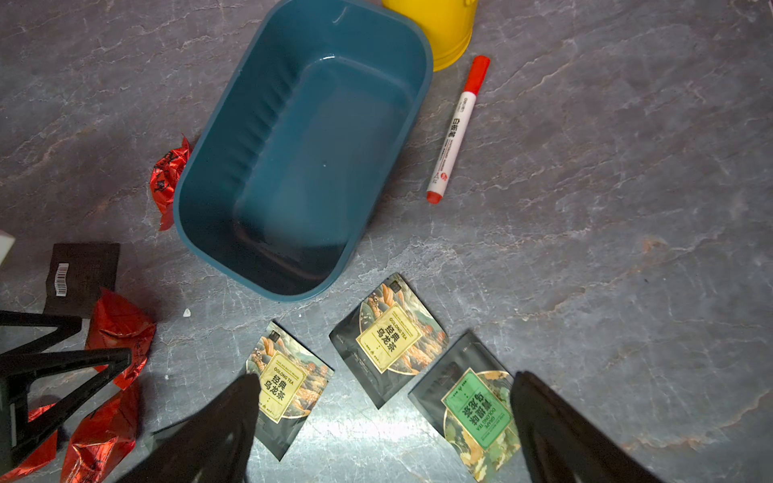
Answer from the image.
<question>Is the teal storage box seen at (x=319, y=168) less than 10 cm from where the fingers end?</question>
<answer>nope</answer>
